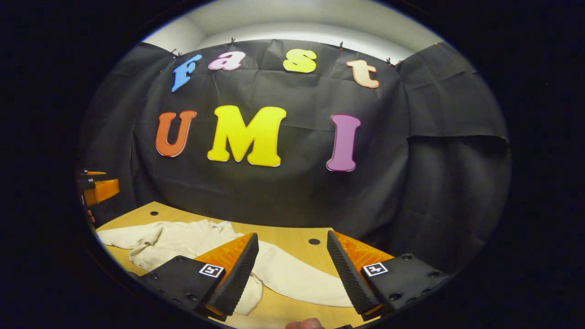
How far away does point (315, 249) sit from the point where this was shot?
Roughly 532mm.
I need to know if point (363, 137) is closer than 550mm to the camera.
No.
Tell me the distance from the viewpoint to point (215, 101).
Roughly 661mm.
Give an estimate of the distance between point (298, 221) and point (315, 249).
Roughly 228mm.
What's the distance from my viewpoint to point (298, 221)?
Roughly 740mm.
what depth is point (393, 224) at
Roughly 650mm.
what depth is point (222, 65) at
Roughly 651mm.
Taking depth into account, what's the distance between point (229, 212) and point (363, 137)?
Roughly 853mm.
